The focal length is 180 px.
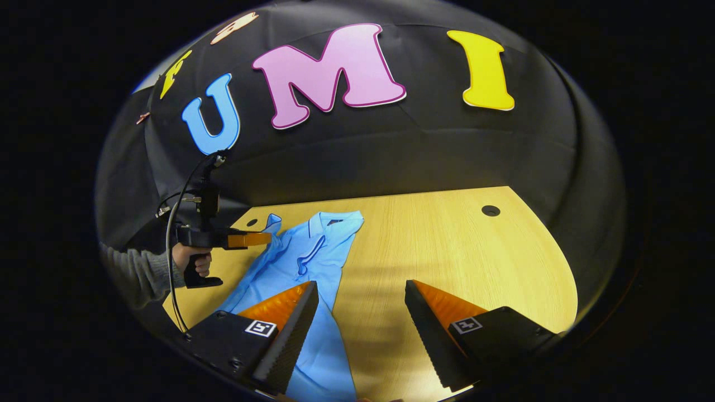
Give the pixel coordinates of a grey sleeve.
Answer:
(134, 273)

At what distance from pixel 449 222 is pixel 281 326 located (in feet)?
1.297

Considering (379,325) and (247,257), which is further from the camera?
(247,257)

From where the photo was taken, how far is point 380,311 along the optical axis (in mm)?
227

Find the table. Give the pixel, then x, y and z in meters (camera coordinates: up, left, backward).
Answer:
(447, 245), at (-0.089, -0.174, -0.314)

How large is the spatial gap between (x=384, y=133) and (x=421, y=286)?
1.326 feet

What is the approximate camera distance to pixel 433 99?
32.8 centimetres

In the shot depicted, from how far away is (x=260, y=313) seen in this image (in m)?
0.080

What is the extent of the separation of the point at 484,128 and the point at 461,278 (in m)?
0.416

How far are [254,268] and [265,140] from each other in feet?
1.351

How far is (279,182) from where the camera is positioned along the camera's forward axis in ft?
1.950

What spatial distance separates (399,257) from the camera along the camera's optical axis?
321 mm

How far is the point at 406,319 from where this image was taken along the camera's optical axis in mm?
203

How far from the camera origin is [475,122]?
341mm

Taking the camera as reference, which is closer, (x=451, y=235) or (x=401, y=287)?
(x=401, y=287)

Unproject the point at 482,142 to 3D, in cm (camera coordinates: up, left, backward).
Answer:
(19.5, -33.9, -37.4)

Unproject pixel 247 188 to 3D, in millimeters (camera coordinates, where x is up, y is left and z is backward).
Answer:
(79, 450, -628)

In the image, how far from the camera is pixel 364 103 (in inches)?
14.17

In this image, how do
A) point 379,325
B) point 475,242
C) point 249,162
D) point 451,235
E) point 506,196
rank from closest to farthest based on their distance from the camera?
point 379,325
point 475,242
point 451,235
point 506,196
point 249,162
